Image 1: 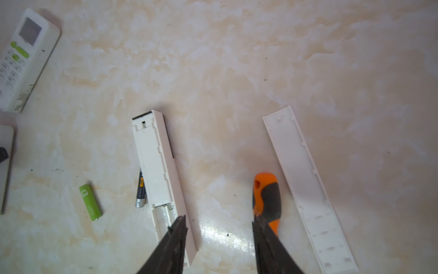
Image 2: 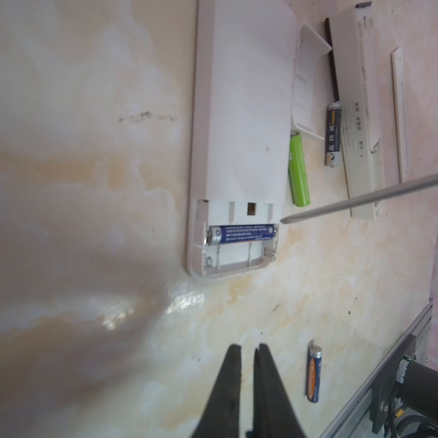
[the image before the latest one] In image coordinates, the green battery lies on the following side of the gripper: left.
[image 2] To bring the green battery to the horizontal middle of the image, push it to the left.
